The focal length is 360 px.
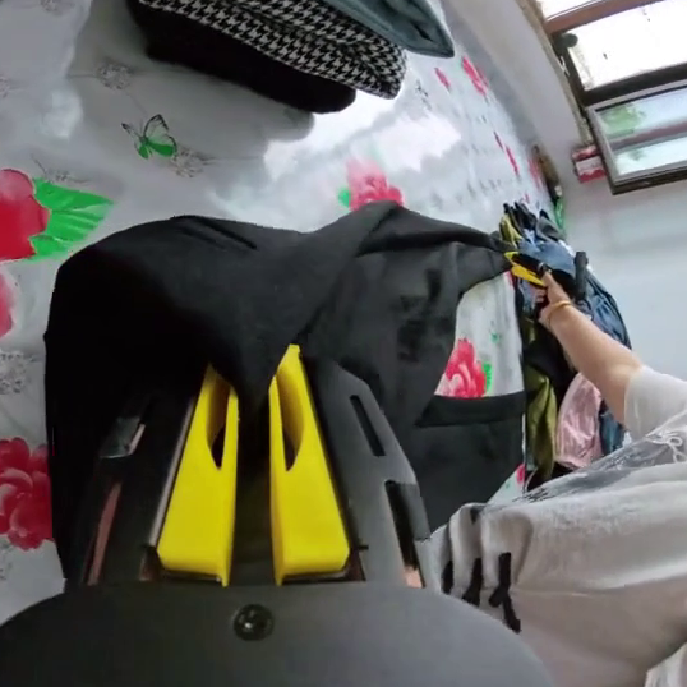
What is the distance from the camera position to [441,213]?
79.4cm

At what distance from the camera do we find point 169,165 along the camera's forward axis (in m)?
0.317

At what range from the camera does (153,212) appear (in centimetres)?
30.2

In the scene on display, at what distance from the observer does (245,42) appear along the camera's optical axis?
30.1 centimetres

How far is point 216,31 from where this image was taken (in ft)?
0.930

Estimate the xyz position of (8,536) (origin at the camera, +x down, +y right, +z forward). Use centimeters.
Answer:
(15.6, -25.0, 17.1)

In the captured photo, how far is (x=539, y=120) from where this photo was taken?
2.092 m

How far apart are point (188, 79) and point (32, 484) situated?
467 mm

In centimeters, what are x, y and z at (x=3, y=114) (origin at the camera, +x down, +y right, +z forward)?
(-21.5, -29.2, 18.4)

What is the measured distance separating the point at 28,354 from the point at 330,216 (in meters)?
0.415

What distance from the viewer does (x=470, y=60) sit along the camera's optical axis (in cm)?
149.6

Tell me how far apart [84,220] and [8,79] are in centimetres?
18.2

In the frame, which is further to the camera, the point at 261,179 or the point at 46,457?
the point at 261,179

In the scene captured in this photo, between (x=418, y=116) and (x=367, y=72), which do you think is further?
(x=418, y=116)

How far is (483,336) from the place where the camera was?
879 mm

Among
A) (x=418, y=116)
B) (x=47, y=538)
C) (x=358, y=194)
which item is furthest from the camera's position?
(x=418, y=116)

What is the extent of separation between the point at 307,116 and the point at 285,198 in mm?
174

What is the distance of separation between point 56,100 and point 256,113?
258 millimetres

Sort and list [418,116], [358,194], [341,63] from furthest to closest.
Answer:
[418,116], [358,194], [341,63]

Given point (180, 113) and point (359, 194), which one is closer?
point (180, 113)

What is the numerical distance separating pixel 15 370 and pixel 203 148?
1.001 ft

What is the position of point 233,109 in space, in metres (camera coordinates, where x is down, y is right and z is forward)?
(-0.301, -0.127, 0.388)

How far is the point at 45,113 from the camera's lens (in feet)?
0.710
